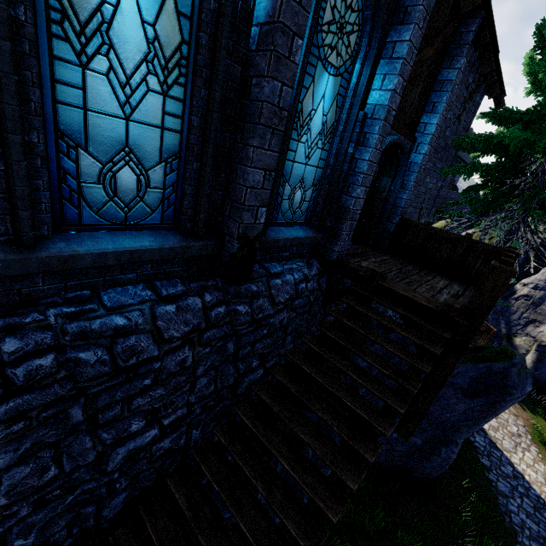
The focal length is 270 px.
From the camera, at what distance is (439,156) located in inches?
378

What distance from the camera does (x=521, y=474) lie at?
1173 centimetres

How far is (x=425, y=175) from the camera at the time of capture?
937 centimetres

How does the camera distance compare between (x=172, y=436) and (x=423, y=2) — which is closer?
(x=172, y=436)

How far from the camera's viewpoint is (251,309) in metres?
4.46

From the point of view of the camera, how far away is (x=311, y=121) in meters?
4.51

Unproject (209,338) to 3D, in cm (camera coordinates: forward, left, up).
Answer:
(394, 92, -94)

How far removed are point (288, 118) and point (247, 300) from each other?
2785 mm

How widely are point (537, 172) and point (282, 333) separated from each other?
941 centimetres

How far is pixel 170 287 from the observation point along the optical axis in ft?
12.0

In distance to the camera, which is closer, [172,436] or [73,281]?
[73,281]

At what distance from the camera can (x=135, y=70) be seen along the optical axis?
8.45ft

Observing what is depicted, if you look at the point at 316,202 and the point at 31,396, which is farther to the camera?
the point at 316,202

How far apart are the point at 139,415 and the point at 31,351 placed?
1508 mm

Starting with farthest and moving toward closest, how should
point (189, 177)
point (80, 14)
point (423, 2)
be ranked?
point (423, 2) > point (189, 177) > point (80, 14)

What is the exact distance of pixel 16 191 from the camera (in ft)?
7.27

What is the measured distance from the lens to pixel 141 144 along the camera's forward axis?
2.88 metres

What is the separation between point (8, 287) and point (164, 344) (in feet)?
5.21

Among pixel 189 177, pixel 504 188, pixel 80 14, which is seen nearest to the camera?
pixel 80 14

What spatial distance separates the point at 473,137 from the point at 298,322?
26.9ft

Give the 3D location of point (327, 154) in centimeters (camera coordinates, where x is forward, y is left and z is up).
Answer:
(518, -103, 224)

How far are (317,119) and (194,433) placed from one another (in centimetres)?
551

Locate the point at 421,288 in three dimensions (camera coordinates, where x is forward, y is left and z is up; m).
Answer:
(5.93, -3.23, -0.34)
